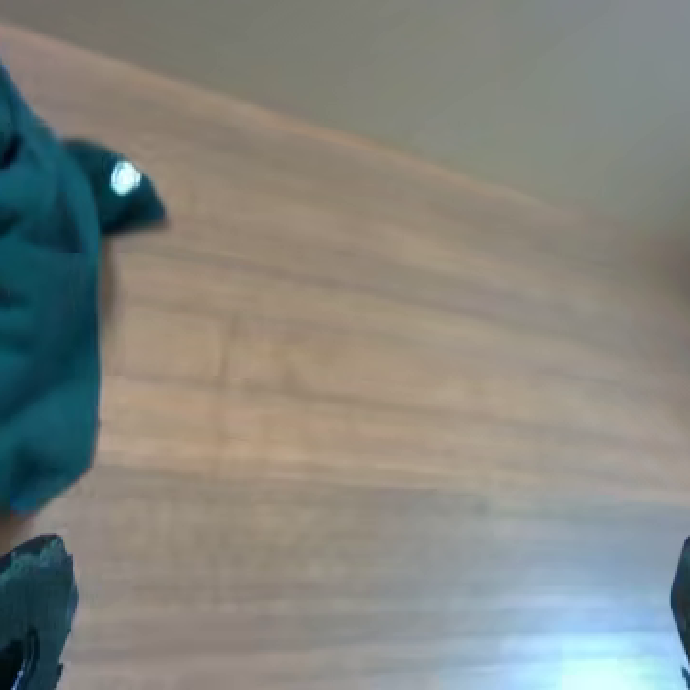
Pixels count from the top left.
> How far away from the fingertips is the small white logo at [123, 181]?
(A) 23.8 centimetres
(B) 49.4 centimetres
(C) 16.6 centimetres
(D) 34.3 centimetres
D
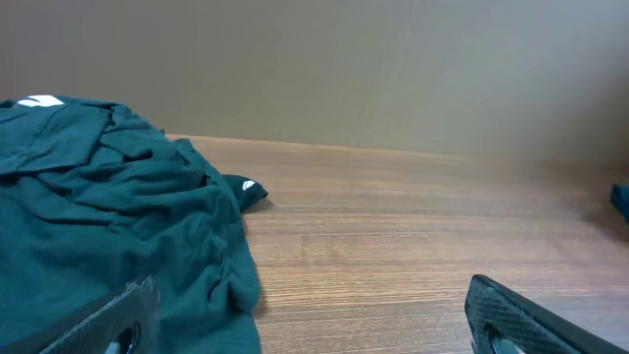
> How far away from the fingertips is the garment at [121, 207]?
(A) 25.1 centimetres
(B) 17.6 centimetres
A
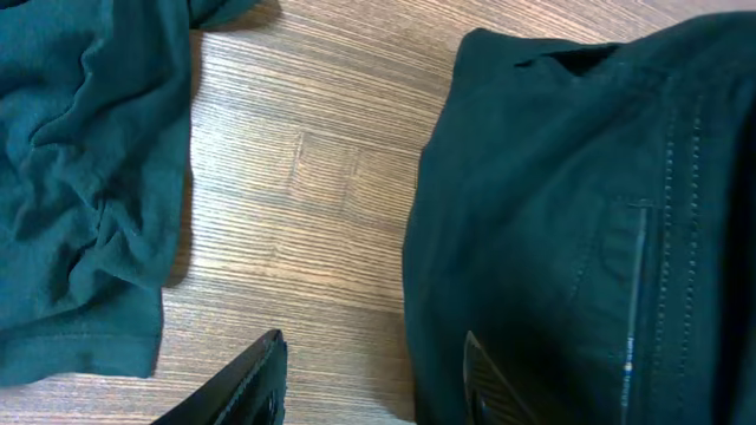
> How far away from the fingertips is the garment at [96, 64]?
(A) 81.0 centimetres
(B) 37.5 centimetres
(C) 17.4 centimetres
C
